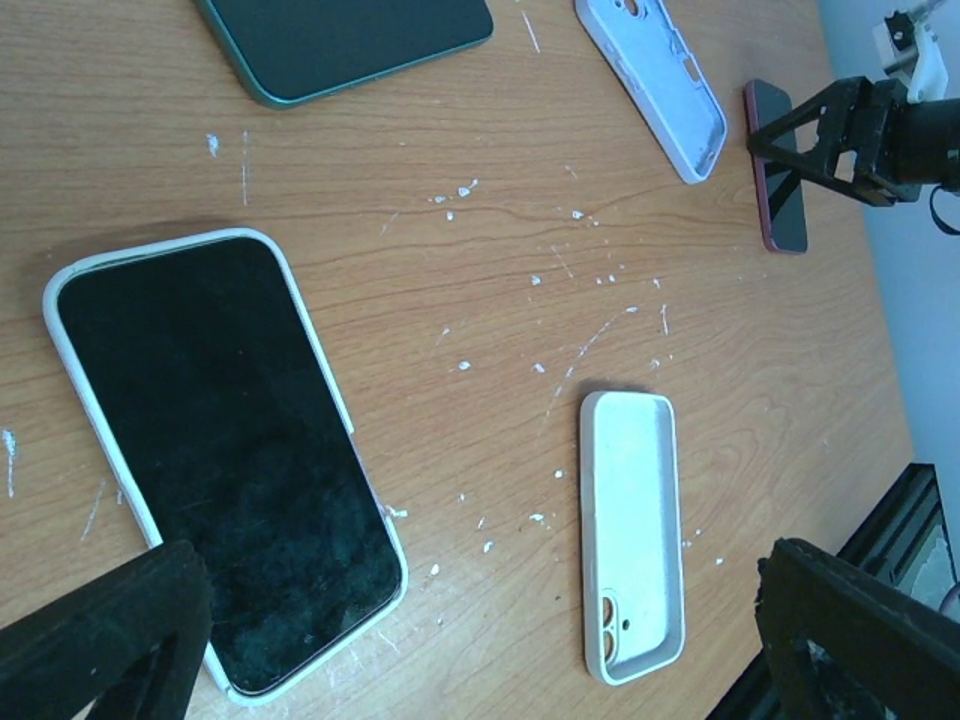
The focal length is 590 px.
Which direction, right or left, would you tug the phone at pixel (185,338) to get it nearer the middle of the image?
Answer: right
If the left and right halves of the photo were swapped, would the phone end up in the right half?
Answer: yes
